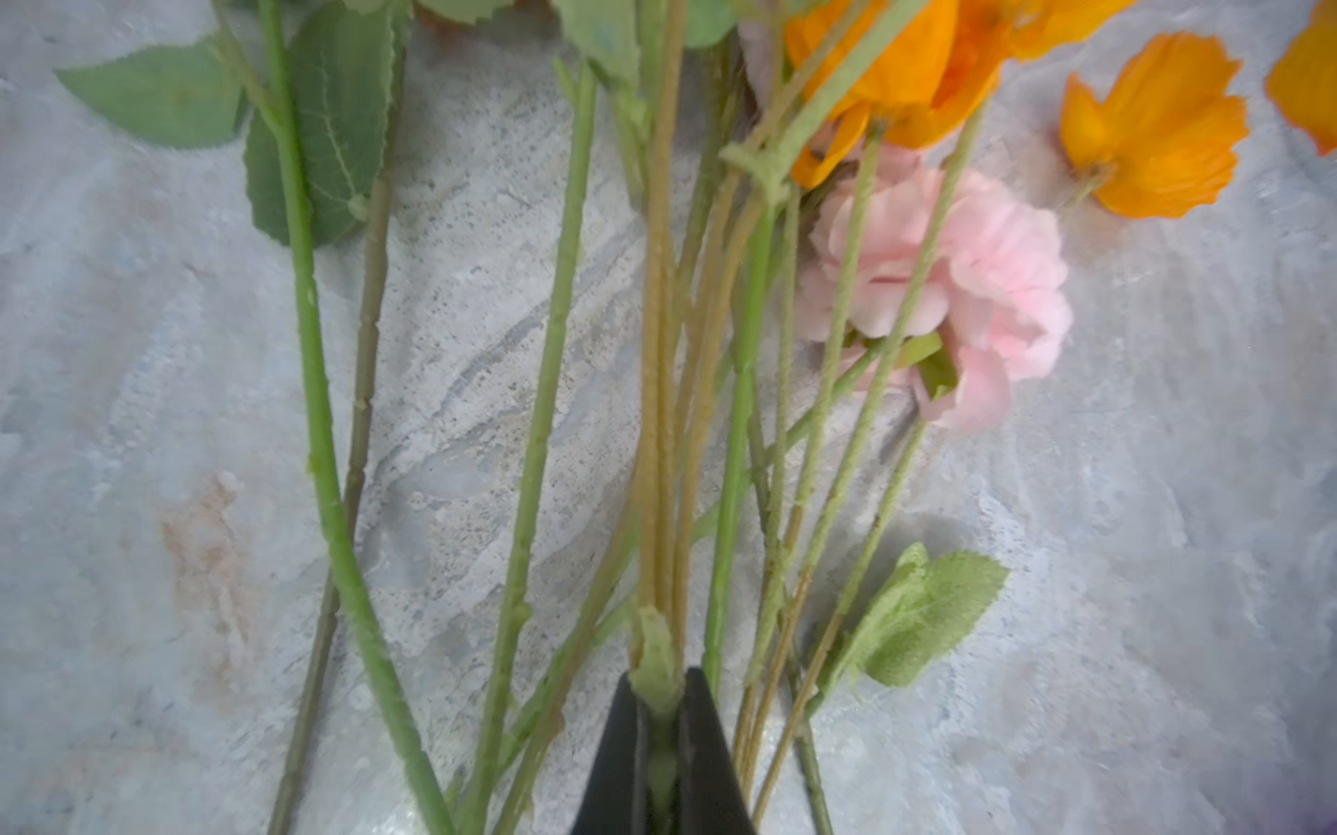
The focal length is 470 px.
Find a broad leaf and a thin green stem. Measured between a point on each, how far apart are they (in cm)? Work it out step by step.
Broad leaf: at (169, 94), depth ≈ 14.0 cm
Thin green stem: at (512, 618), depth ≈ 12.5 cm
Gap in the image plane ≈ 17.8 cm
Depth gap = 14.0 - 12.5 = 1.5 cm
Total distance = sqrt(gap in the image plane^2 + depth gap^2) = sqrt(17.8^2 + 1.5^2) = 17.9 cm
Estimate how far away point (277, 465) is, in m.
0.130
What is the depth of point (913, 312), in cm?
12.5
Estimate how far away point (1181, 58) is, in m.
0.156
